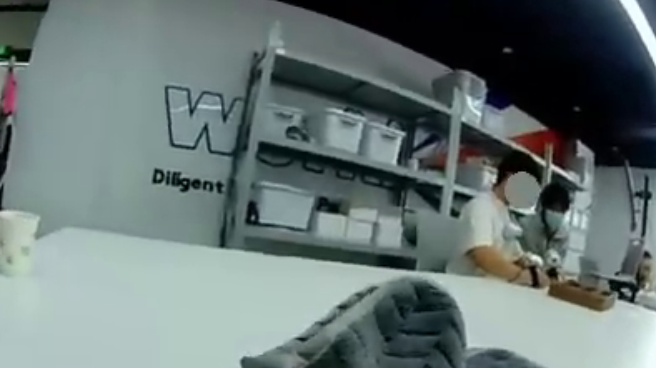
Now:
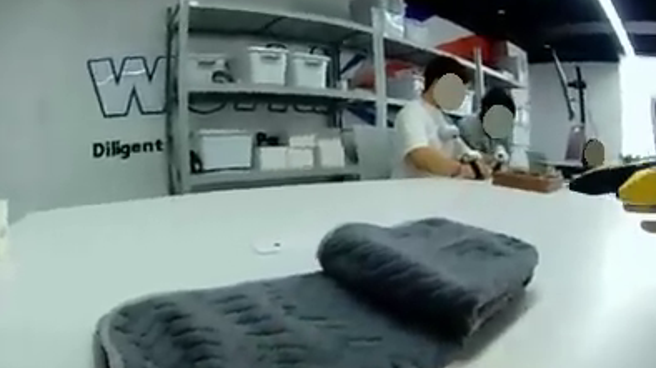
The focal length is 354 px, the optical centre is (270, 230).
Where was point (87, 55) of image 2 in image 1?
[166, 80]
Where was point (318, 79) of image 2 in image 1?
[391, 153]
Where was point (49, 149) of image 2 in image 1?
[109, 163]
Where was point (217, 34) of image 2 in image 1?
[298, 87]
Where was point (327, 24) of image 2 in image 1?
[408, 98]
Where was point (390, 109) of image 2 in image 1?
[456, 197]
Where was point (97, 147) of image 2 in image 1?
[157, 173]
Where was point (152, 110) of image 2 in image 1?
[220, 150]
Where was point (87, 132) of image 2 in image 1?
[150, 156]
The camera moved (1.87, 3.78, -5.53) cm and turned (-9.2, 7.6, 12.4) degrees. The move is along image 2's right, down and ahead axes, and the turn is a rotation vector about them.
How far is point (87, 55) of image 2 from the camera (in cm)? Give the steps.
Same point in image 1: (166, 80)
Lens distortion: too large to triangulate
Depth by eye ≈ 210.2 cm
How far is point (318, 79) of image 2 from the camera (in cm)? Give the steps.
Same point in image 1: (391, 153)
Lens distortion: too large to triangulate
Depth by eye ≈ 227.9 cm
